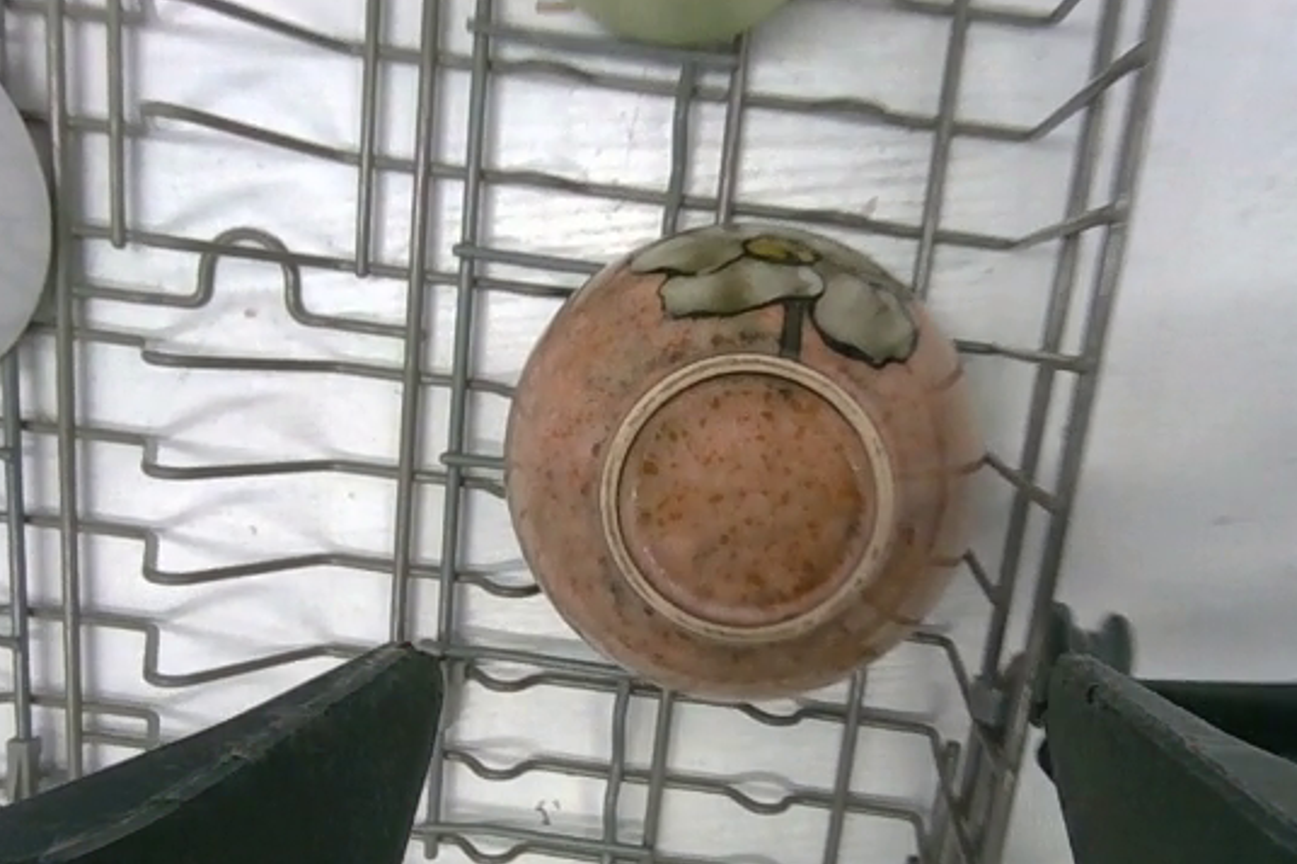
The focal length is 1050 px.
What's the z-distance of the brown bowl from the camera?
233 millimetres
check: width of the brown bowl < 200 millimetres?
yes
